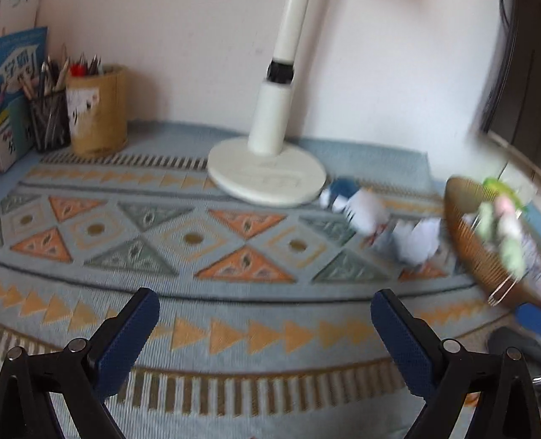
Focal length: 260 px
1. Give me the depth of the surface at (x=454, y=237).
Around 25.9 centimeters
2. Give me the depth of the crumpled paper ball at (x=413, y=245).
Around 22.3 centimeters
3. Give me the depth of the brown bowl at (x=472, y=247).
Around 21.8 centimeters
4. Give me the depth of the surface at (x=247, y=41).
Around 31.4 centimeters
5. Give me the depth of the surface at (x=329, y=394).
Around 14.5 centimeters
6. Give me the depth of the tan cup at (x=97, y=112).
Around 26.0 centimeters
